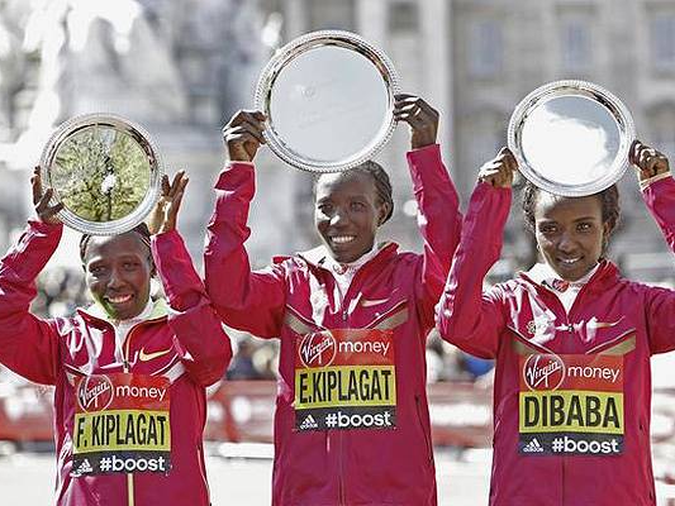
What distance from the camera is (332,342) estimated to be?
1155 centimetres

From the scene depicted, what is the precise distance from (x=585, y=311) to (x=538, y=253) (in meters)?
0.86

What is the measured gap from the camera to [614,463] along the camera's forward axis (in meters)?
11.0

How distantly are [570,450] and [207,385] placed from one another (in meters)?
1.24

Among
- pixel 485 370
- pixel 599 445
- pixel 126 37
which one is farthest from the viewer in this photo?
pixel 126 37

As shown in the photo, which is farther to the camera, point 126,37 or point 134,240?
point 126,37

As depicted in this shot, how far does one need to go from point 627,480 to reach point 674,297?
1.88ft

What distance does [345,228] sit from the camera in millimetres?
11625

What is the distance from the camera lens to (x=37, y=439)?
116 feet

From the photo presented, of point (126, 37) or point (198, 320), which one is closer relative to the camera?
point (198, 320)

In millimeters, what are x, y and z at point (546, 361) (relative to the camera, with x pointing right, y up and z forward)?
(590, -306, 11194)

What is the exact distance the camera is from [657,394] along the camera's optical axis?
1237 inches

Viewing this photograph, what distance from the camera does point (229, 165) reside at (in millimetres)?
11555

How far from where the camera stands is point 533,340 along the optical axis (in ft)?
36.9

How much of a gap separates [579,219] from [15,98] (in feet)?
188

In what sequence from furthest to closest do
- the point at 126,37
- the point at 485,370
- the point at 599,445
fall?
the point at 126,37 → the point at 485,370 → the point at 599,445

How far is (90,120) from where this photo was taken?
11.9m

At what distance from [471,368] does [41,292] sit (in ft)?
25.2

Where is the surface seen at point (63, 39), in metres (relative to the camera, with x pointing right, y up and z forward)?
(-4.50, 3.51, 65.20)

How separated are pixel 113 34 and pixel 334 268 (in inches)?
2084

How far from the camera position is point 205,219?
6544cm

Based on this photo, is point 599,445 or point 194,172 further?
point 194,172

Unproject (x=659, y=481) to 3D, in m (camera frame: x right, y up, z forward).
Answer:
(1.67, -1.19, 20.57)
